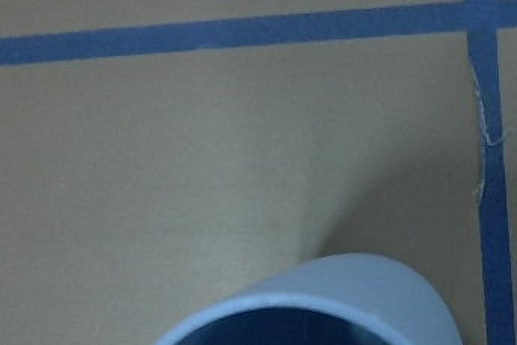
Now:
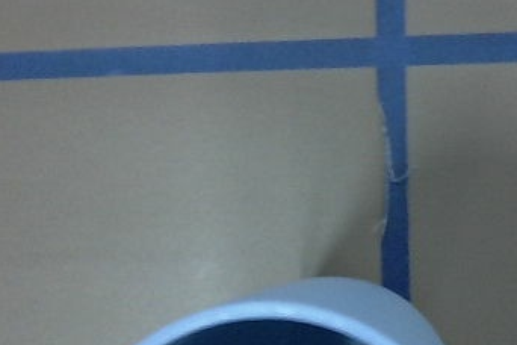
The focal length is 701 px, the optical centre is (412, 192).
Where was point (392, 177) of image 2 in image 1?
[488, 141]
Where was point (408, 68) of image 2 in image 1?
[501, 31]
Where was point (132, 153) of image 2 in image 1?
[224, 131]
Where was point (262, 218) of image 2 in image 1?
[357, 189]
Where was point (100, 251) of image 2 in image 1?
[197, 230]
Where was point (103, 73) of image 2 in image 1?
[191, 52]
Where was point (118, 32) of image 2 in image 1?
[204, 10]
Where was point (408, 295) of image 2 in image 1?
[508, 258]
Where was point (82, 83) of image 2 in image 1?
[170, 64]
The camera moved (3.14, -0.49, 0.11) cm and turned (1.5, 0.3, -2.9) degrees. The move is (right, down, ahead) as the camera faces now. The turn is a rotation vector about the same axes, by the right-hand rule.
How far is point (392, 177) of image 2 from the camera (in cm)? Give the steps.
In image 1: (488, 141)
Lens distortion: small
Corrected for the turn = (488, 141) rotated by (-1.5, -0.3, 2.9) degrees = (486, 163)
Disparity in x = 486 − 392 = 94 px
Pixels from centre = 486 − 412 = 74 px
Depth = (focal length × move right − pixels from centre × move ahead) ÷ disparity = (701 × 3.14 − 74 × 0.11) ÷ 94 = (2201.14 − 8.14) ÷ 94 = 2193 ÷ 94 = 23.3 cm
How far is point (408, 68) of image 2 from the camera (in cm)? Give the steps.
In image 1: (501, 31)
Lens distortion: small
Corrected for the turn = (501, 31) rotated by (-1.5, -0.3, 2.9) degrees = (504, 55)
Disparity in x = 504 − 408 = 96 px
Pixels from centre = 504 − 412 = 92 px
Depth = (focal length × move right − pixels from centre × move ahead) ÷ disparity = (701 × 3.14 − 92 × 0.11) ÷ 96 = (2201.14 − 10.12) ÷ 96 = 2191.02 ÷ 96 = 22.8 cm
